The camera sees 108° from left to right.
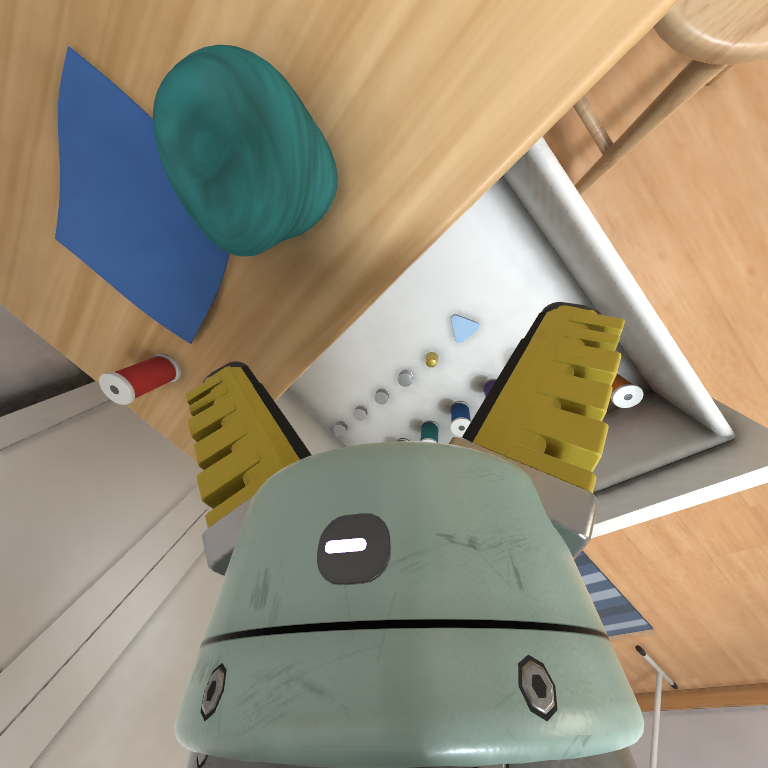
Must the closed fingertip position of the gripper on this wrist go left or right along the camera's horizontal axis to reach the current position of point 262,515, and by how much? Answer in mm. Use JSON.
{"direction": "left", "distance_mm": 23}

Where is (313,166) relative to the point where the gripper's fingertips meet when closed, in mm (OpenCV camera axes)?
(-37, -98, 18)

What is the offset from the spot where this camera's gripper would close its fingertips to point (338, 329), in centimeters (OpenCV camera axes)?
(-3.7, -3.3, 9.4)

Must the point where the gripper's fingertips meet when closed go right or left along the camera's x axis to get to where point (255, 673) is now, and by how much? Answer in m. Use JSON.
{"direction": "left", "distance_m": 0.016}

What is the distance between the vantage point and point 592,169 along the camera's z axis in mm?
586

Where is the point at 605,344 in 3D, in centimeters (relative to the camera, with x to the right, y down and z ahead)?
(6.2, -1.1, 7.8)

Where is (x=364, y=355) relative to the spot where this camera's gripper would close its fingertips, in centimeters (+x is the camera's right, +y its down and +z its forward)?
(-3.0, -3.2, 27.3)

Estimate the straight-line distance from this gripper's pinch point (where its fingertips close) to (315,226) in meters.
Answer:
0.126

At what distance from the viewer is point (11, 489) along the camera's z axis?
61.1 centimetres

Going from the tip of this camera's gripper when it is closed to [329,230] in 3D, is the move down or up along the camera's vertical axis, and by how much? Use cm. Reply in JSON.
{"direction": "up", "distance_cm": 9.3}

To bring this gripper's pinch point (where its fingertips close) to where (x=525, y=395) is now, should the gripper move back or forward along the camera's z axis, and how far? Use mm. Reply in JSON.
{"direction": "back", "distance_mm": 48}

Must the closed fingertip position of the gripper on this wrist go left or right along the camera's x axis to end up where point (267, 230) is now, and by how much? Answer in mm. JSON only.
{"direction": "left", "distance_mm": 58}

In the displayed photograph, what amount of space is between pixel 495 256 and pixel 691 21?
317 millimetres

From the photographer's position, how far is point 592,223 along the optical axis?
0.678ft

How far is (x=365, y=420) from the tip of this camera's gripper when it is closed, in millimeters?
329

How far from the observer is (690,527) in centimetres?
107.0

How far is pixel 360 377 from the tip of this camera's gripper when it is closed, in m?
0.292

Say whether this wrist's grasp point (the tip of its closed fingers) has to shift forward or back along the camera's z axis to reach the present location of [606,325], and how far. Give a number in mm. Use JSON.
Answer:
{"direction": "back", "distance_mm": 35}

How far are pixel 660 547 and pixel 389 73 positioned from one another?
1.714 metres

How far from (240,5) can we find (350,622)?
26.1cm
